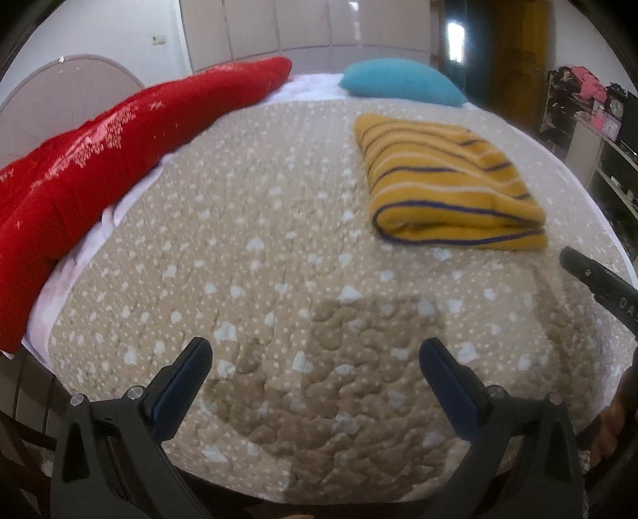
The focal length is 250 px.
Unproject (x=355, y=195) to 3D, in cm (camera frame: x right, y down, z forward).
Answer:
(4.5, -8.2, 27.0)

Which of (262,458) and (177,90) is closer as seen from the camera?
(262,458)

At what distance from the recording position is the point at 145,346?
15.8 cm

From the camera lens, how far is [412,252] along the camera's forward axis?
0.206 m

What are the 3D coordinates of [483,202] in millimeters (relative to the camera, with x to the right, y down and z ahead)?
(153, -59, 181)

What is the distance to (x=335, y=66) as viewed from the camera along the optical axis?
153.7 cm

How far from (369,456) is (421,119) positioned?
0.596 m

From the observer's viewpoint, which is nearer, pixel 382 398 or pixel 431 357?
pixel 431 357

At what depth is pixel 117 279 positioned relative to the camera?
210mm

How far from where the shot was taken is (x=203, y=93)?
466mm

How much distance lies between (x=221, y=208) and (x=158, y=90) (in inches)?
19.84

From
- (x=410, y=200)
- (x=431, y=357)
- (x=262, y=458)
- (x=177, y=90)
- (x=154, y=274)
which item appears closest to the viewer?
(x=431, y=357)

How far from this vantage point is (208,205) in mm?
292

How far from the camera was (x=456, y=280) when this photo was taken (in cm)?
18.3

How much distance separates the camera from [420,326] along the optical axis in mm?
162

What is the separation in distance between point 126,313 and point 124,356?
0.046 metres

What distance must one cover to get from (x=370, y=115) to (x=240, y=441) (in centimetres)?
44.0

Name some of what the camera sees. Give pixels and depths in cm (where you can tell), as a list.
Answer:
- red quilt (100, 144)
- beige dotted bedspread (279, 248): 22.7 cm
